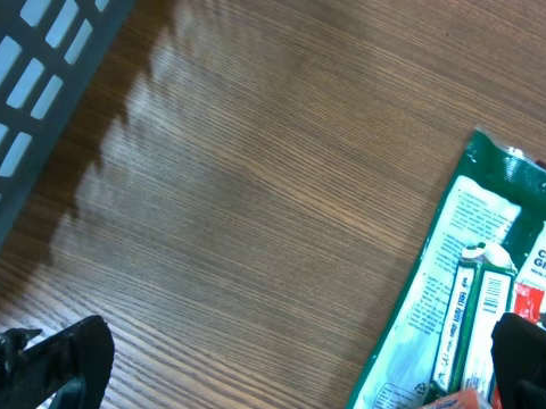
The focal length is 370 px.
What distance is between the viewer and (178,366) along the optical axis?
260 mm

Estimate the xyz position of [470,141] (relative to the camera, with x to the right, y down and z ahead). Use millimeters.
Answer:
(152, -49, 272)

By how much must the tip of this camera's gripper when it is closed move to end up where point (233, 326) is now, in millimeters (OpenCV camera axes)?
(-35, 52, 168)

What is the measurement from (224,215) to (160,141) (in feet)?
0.230

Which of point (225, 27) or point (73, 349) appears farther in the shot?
point (225, 27)

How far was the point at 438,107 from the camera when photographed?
278mm

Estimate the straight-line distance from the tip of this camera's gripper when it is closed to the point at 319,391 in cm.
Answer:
19.4

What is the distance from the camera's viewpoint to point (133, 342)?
0.858 ft

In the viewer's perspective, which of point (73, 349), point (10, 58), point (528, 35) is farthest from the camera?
point (528, 35)

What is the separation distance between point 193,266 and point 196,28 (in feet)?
0.576

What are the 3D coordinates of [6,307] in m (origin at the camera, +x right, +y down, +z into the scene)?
(-0.179, 0.069, 0.263)

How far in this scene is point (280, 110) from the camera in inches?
10.86

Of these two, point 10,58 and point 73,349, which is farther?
point 10,58

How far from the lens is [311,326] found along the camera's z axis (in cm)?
26.3

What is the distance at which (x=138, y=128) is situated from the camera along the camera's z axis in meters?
0.274

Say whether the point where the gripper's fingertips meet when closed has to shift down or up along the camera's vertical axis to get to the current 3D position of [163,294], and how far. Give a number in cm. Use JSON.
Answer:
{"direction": "down", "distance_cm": 2.9}

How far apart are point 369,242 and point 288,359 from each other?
102mm

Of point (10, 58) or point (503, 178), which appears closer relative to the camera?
point (10, 58)

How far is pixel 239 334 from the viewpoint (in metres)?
0.262

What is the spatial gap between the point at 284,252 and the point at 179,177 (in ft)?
0.305

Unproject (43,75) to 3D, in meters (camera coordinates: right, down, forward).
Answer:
(-0.131, -0.074, 0.223)

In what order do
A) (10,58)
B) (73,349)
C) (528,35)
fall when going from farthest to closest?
1. (528,35)
2. (10,58)
3. (73,349)

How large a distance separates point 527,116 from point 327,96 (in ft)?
0.536

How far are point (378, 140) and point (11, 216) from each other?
0.859 feet

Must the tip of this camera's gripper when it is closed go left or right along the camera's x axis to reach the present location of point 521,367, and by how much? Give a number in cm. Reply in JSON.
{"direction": "right", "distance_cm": 4.6}

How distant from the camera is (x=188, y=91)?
10.88 inches

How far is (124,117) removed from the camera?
0.900 ft
